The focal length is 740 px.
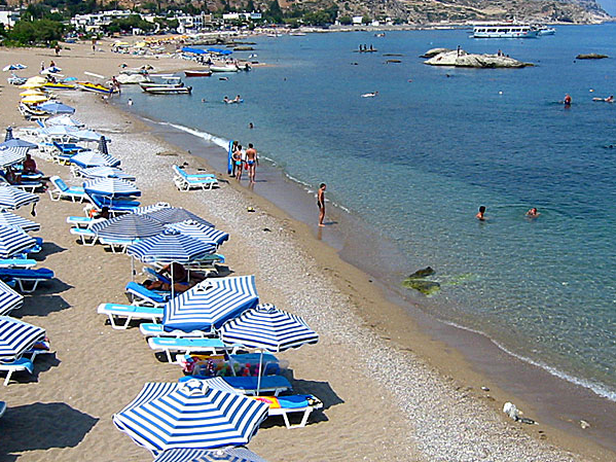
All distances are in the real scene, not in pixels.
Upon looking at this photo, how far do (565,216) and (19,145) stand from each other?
19.7 m

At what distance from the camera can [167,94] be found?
6224 cm

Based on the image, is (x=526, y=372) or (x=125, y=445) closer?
(x=125, y=445)

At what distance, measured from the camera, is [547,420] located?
1243 cm

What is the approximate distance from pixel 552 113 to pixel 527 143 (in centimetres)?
1393

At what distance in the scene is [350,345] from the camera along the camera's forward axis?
48.9 ft

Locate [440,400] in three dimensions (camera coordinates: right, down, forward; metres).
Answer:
(2.33, 2.98, 12.81)

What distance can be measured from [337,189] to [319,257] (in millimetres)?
9017

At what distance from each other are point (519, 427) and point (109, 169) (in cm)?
1711

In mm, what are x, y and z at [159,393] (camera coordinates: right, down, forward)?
(-1972, 2169, 9954)

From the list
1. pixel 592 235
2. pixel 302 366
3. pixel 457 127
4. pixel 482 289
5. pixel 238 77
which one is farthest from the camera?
pixel 238 77

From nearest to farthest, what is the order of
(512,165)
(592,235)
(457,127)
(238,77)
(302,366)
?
(302,366), (592,235), (512,165), (457,127), (238,77)

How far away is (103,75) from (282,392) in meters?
66.2

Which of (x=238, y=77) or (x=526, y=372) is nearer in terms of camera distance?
(x=526, y=372)

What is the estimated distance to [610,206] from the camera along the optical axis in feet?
88.8

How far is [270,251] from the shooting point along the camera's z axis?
2059 cm

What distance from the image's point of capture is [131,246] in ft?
52.8

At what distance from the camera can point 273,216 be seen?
24.6m

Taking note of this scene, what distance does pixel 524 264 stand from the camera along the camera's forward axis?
66.2 ft

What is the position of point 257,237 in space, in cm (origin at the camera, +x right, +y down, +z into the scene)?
(-148, 18, 2190)

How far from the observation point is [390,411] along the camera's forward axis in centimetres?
1228

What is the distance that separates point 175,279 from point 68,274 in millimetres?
2890

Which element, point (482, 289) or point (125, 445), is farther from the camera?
point (482, 289)
